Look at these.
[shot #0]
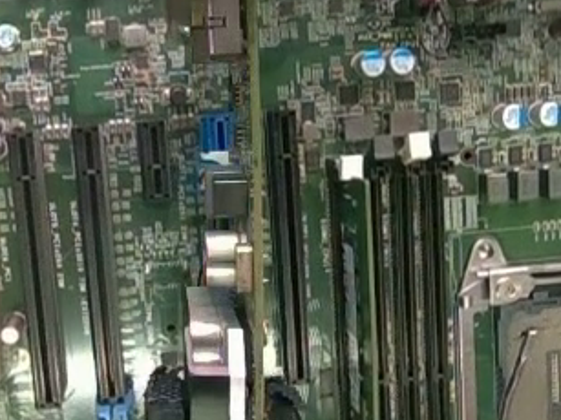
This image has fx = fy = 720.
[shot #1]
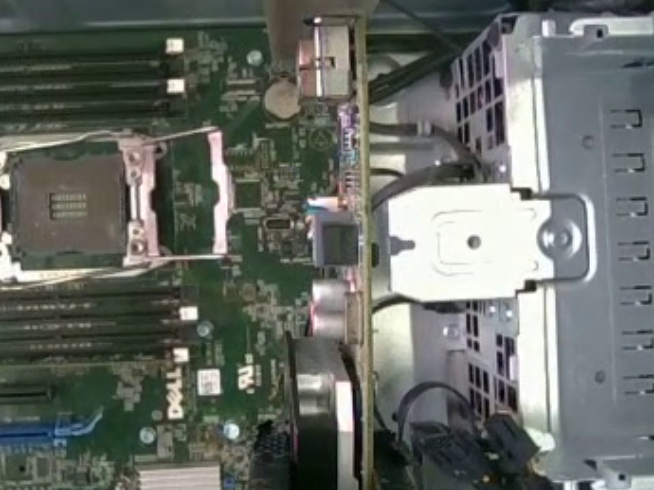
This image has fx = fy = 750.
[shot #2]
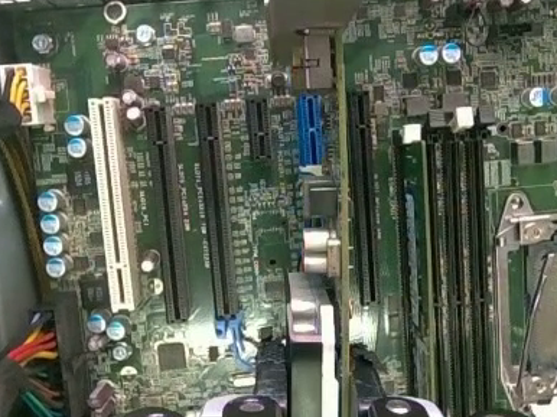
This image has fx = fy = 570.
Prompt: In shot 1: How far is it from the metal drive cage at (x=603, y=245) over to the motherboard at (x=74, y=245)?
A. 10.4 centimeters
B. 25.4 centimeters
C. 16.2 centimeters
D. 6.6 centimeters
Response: B. 25.4 centimeters

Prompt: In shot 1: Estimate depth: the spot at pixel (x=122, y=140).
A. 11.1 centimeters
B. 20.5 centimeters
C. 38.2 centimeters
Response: C. 38.2 centimeters

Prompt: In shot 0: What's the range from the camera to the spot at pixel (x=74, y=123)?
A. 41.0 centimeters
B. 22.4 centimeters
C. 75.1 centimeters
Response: B. 22.4 centimeters

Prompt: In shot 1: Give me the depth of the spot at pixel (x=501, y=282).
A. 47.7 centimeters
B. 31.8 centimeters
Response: B. 31.8 centimeters

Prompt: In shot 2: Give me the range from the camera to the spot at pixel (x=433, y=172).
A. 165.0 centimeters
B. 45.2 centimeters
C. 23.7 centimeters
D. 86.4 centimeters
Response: C. 23.7 centimeters

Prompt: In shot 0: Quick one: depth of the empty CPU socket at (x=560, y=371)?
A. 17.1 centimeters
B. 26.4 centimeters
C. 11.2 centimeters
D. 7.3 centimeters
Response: B. 26.4 centimeters

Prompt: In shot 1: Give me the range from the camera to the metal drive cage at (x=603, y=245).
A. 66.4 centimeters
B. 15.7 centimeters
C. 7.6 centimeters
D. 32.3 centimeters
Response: D. 32.3 centimeters

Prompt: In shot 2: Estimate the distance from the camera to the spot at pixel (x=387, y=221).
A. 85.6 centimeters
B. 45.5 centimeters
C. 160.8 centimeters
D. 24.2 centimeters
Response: D. 24.2 centimeters

